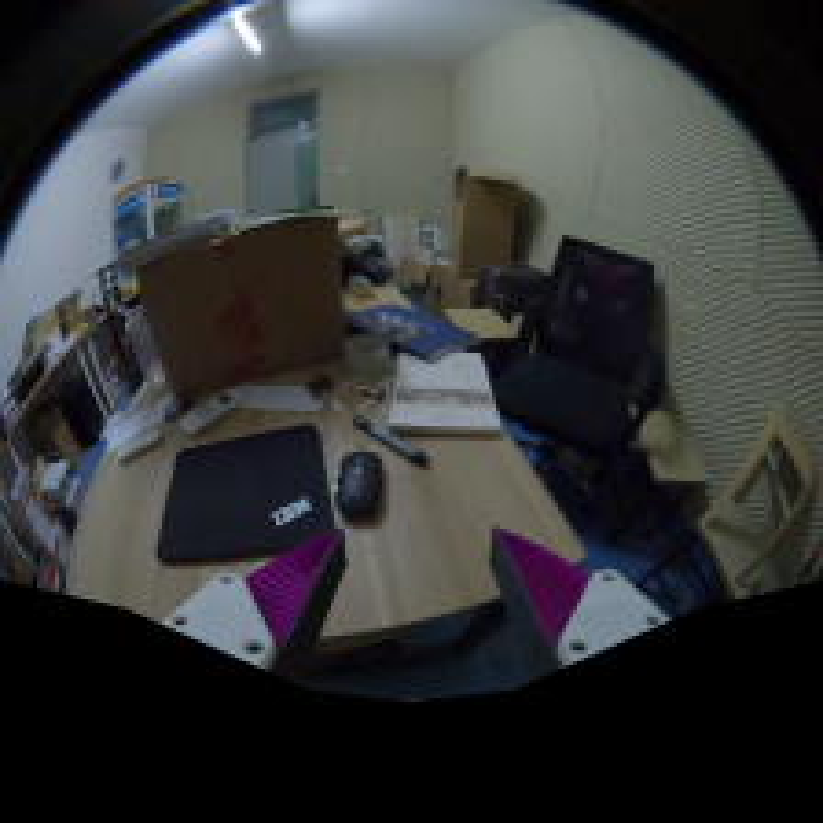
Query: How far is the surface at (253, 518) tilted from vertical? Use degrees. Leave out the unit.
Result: 89
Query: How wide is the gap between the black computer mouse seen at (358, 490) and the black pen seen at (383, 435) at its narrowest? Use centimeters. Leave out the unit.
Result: 4
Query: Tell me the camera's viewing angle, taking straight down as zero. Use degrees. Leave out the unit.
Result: 52
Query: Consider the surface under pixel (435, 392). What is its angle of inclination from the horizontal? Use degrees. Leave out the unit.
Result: 2
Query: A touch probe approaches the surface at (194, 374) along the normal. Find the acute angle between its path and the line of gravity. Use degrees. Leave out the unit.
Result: 88
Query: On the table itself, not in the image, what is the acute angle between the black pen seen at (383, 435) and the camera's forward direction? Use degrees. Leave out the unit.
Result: 50
